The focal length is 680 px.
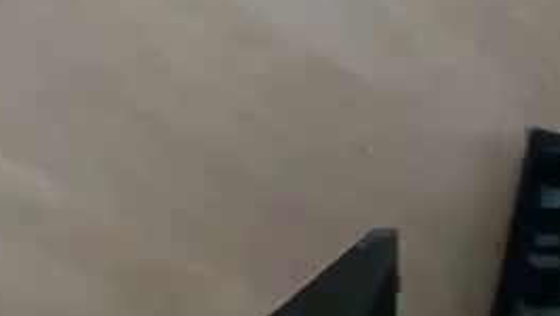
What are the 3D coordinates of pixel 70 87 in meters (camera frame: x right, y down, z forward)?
(-0.041, -0.014, 0.147)

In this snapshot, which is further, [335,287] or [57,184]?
[57,184]

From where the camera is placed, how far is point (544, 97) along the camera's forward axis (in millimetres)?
139

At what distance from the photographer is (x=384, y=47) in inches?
5.60

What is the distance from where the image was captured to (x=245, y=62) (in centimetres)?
14.4

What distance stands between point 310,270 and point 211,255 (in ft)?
0.066

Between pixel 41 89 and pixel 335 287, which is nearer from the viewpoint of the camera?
pixel 335 287

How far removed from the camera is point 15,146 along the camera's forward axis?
147mm

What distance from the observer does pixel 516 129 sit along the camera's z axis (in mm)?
140

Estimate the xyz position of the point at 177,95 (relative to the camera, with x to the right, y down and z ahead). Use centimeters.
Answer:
(-2.0, -1.3, 14.5)

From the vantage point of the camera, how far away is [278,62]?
5.66 inches

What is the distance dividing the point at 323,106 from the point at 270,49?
0.016 metres

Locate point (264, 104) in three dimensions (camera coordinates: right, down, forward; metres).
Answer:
(-0.003, -0.011, 0.144)

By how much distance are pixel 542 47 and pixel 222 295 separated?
85 millimetres

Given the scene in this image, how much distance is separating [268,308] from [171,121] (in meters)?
0.043

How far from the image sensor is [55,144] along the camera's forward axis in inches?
5.77

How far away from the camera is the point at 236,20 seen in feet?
0.474

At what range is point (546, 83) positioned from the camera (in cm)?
13.9

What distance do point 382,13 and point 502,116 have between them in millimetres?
34

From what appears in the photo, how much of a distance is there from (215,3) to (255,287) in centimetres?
5.9
